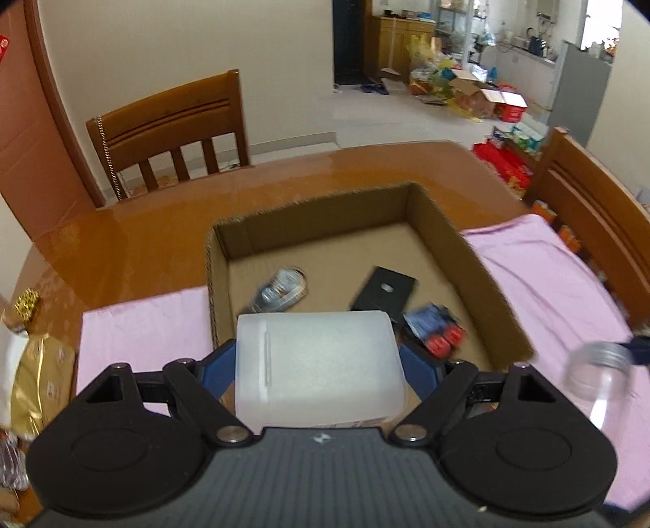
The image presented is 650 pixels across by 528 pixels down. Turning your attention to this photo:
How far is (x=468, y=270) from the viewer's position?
284 millimetres

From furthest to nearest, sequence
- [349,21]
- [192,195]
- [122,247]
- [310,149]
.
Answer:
[349,21], [310,149], [192,195], [122,247]

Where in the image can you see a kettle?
(535,41)

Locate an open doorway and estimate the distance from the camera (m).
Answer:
(358, 45), 3.010 m

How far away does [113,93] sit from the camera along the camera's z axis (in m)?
1.283

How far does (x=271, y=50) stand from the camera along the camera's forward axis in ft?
4.745

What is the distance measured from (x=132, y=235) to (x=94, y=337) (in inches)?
7.11

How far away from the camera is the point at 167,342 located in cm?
29.9

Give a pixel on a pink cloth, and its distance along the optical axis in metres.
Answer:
(540, 276), 0.337 metres

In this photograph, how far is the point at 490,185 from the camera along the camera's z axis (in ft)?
1.553

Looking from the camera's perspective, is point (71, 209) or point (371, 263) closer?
point (371, 263)

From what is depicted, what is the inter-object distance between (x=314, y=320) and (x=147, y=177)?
714mm

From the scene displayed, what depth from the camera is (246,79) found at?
1.557 metres

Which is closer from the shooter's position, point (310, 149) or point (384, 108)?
point (310, 149)

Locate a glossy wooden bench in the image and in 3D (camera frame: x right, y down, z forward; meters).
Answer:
[163,244], at (-0.229, -0.042, 0.394)

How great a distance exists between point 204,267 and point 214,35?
1.701 meters

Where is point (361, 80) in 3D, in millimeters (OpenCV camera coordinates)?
(480, -2324, 3099)

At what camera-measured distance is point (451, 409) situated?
0.217ft

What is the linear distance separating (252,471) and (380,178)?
482 millimetres

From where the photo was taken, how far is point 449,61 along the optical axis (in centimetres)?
268.4

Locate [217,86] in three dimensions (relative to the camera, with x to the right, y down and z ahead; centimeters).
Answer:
(-23.9, -43.0, 57.2)
